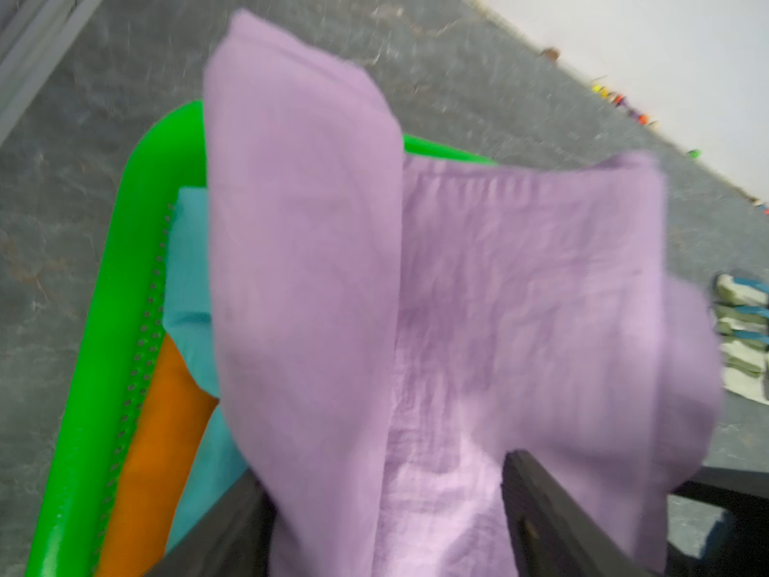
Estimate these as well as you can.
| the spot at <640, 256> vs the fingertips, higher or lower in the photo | Higher. |
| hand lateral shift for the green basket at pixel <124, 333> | 132 mm to the left. |
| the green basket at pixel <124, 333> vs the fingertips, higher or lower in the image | Higher. |
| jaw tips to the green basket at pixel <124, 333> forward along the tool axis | 72 mm. |
